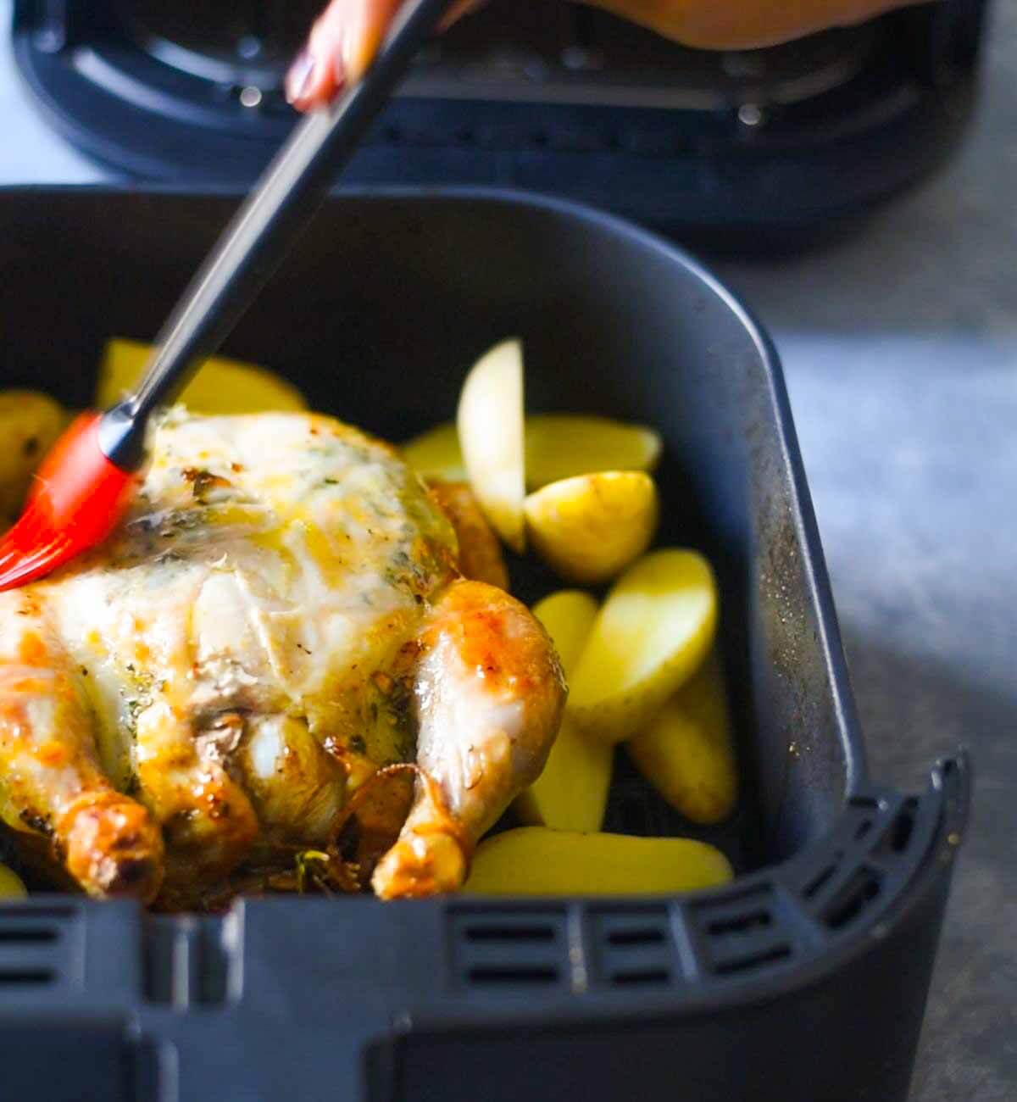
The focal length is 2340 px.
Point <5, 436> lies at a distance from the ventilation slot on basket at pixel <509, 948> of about 306 mm.
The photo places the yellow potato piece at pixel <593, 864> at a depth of 655 mm.
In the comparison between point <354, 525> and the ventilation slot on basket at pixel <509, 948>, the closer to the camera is the ventilation slot on basket at pixel <509, 948>.
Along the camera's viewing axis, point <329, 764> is 625 mm out.
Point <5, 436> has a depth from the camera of 762 mm.
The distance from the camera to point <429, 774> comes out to 628 mm.
